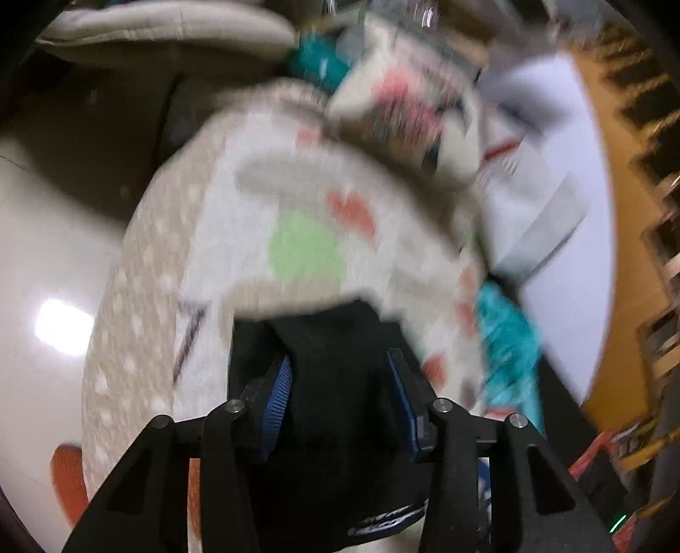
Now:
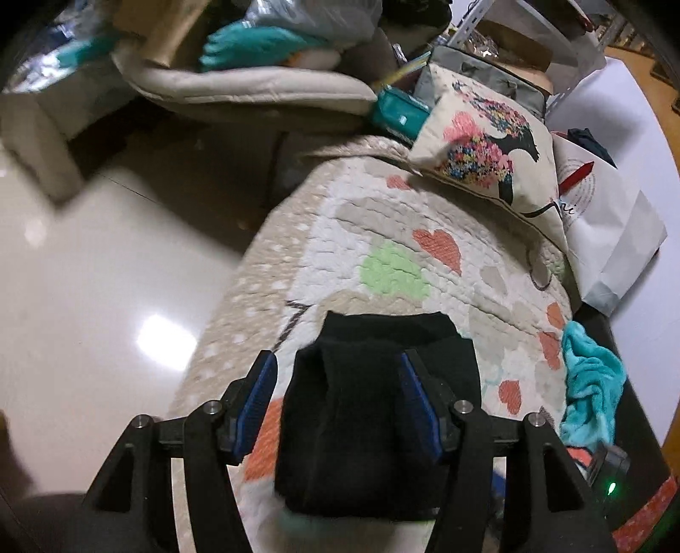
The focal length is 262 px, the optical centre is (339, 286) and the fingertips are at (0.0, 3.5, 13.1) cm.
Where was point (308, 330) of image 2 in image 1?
[212, 338]
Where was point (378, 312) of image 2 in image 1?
[293, 303]
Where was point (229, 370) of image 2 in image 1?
[127, 410]
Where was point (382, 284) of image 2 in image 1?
[294, 265]
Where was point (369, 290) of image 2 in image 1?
[279, 275]
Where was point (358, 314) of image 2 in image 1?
[270, 310]
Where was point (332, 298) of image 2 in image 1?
[236, 290]
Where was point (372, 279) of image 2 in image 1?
[282, 260]
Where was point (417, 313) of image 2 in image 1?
[336, 300]
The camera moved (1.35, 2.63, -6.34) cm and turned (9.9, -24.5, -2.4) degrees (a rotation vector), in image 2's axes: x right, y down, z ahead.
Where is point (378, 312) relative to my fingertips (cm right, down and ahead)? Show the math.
Same point in image 1: (293, 303)
Lens distortion: small
With the camera's turn undone = (293, 303) rotated by (-9.9, 24.5, 2.4) degrees = (406, 351)
Parallax in y = 351 - 312 = 39 px
Pixels from centre = 351 - 286 = 65 px
Depth = (focal length * move down - pixels from centre * move ahead) / parallax = (262 * 2.63 - 65 * (-6.34)) / 39 = (689.06 - (-412.1)) / 39 = 1101.16 / 39 = 28.2 cm
Right of the camera = (x - centre x) * depth / focal length = (378 - 339) * 28.2 / 262 = 4.2 cm
Down from the camera = (y - centre y) * depth / focal length = (312 - 286) * 28.2 / 262 = 2.8 cm
From the fingertips = (right, down, depth) - fingertips = (4.2, 2.8, 28.2) - (0.0, 3.5, 13.1) = (4.2, -0.7, 15.1) cm
Between the fingers? no
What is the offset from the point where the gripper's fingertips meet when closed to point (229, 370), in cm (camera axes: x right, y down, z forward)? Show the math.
Same point in image 1: (127, 410)
Lens distortion: too large to triangulate
Depth: about 22.6 cm
Right of the camera: about -10.5 cm
Down from the camera: about 8.0 cm
From the fingertips = (right, down, depth) - fingertips = (-10.5, 8.0, 22.6) - (0.0, 3.5, 13.1) = (-10.5, 4.5, 9.5) cm
Between the fingers? no
